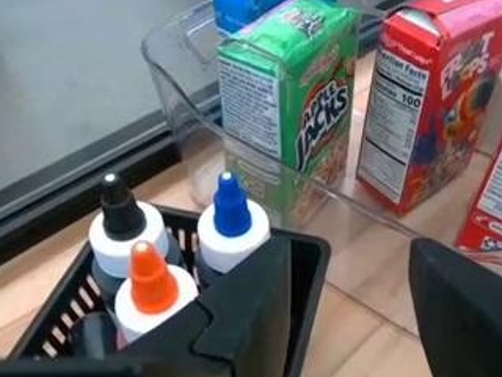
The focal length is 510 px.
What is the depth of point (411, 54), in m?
0.253
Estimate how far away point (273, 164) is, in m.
0.238
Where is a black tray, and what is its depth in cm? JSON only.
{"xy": [74, 299], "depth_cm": 22.5}
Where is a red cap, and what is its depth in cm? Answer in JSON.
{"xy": [154, 283], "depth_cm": 16.0}
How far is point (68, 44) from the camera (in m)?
2.158
